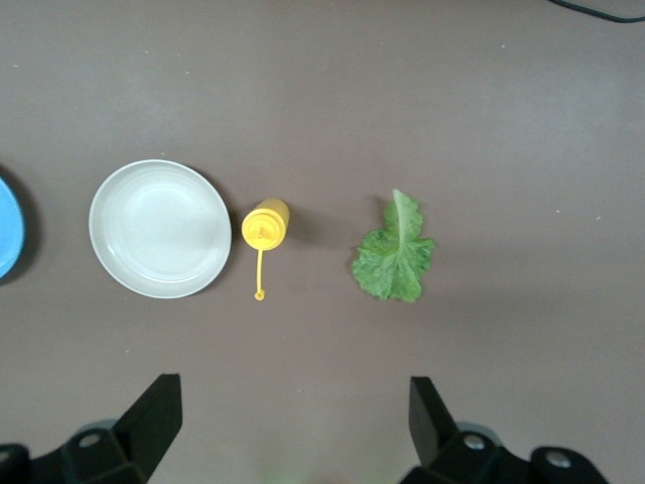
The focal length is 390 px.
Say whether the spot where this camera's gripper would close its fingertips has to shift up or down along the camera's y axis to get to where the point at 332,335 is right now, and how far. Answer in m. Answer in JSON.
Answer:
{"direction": "down", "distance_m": 0.084}

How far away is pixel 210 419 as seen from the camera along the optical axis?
25.16 inches

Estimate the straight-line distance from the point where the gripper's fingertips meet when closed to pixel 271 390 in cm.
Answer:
50.5

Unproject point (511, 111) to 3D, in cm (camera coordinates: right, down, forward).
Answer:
(26.3, -18.7, 54.7)

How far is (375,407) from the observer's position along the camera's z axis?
64.2 centimetres

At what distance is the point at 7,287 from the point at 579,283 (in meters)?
0.88

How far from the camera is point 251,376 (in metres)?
0.62

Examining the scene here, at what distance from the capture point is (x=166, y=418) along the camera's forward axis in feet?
0.45

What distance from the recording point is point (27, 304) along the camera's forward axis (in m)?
0.59

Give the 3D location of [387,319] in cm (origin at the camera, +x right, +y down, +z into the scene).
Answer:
(9.8, 11.8, 60.9)

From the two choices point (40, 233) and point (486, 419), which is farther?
point (486, 419)

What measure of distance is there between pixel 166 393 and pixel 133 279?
48.8 cm

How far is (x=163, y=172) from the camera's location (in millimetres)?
542

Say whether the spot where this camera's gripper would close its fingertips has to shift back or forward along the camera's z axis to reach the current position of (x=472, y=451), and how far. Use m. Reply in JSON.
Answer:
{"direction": "back", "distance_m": 0.063}

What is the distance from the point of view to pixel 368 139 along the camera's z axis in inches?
21.66

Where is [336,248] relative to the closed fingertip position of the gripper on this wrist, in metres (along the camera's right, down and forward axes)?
(0.027, -0.052, 0.419)

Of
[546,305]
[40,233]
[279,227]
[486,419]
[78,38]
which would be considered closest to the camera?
[279,227]

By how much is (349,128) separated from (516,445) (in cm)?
60.0

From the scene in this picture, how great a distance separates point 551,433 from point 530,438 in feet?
0.12

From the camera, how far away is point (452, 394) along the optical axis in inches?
25.22

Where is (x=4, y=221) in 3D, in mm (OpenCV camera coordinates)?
(-454, -32, 547)

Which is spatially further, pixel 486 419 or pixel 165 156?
pixel 486 419

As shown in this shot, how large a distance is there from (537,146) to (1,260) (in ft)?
2.60

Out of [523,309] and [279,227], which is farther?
[523,309]

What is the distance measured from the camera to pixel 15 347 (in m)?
0.60

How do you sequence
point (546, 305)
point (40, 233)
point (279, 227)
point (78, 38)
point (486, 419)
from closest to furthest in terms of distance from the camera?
point (279, 227) → point (78, 38) → point (40, 233) → point (546, 305) → point (486, 419)

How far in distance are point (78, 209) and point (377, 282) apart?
450 millimetres
